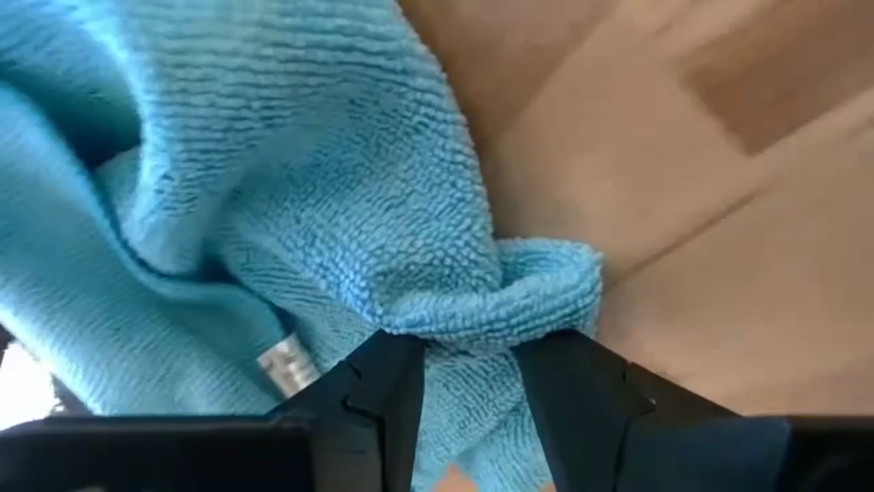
To line up with the gripper, the blue cloth seen at 243,204 should be shifted sideways, as seen in the image, to the right.
Direction to move the gripper sideways, away from the small white tag: right.
